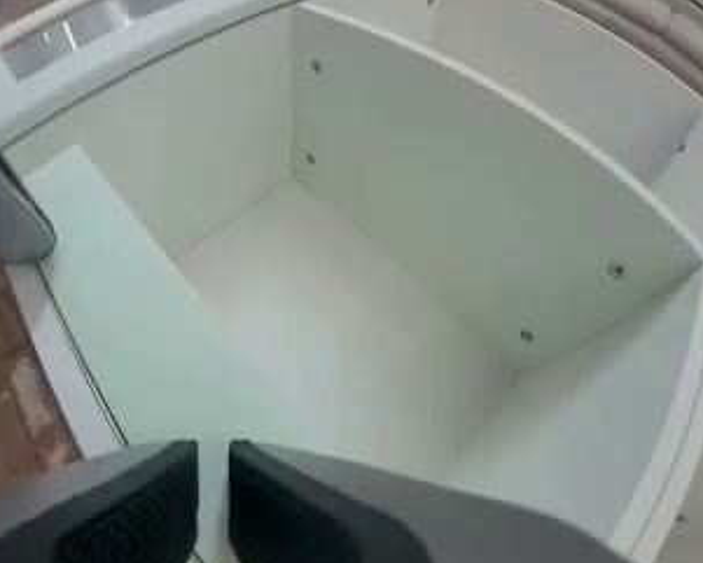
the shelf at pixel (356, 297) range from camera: 42 centimetres
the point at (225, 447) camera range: 11 centimetres
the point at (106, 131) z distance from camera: 22 centimetres
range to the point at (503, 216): 31 centimetres
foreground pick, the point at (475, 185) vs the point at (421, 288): The point at (475, 185)
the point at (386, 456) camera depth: 35 centimetres
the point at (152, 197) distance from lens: 31 centimetres
